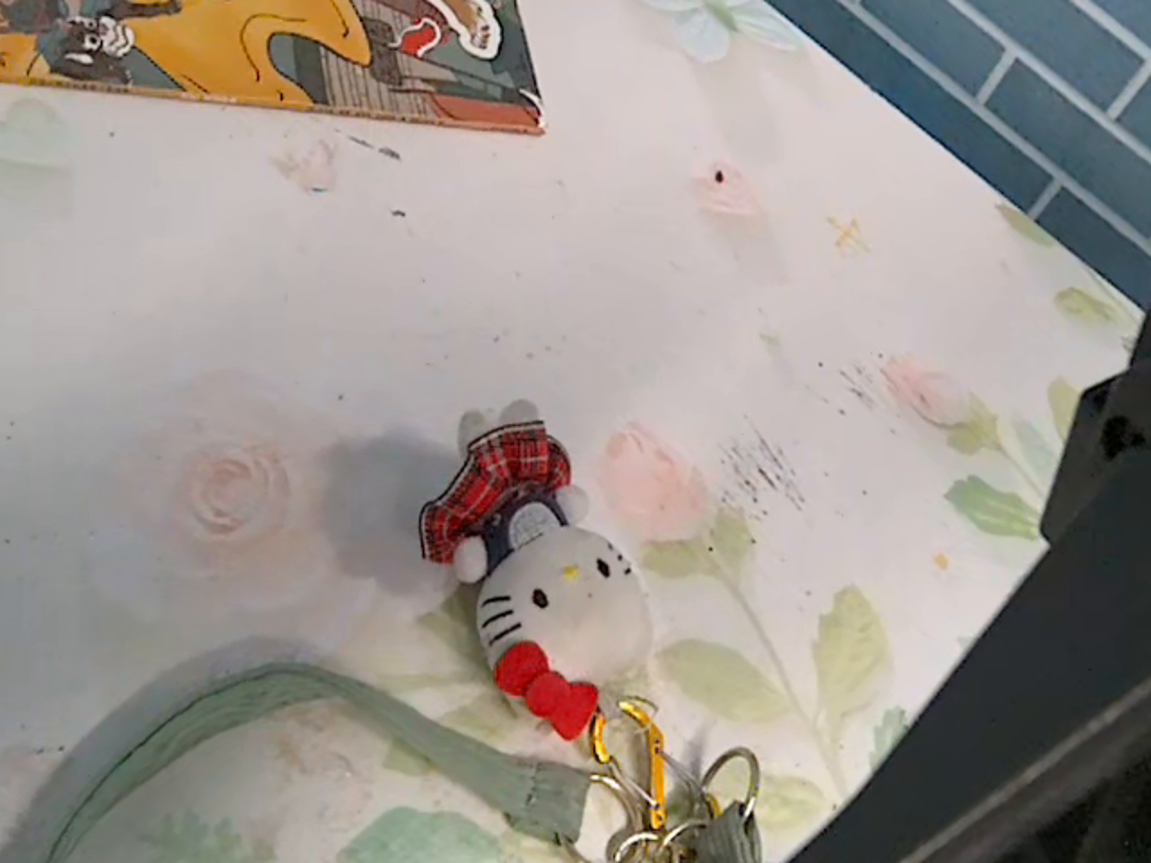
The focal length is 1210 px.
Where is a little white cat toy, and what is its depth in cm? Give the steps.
Position in the image: (560, 603)
Edge pixels: (466, 449), (598, 684)
Apparent span = √((598 − 466)² + (684 − 449)²) = 270 px
Physical span ≈ 8.2 cm
Depth = focal length × physical span / apparent span = 1210 × 8.2 / 270 = 36.7 cm
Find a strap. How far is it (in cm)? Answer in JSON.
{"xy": [535, 791], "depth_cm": 37.3}
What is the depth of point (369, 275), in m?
0.459
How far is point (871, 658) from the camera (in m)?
0.453
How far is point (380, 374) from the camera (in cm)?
43.7
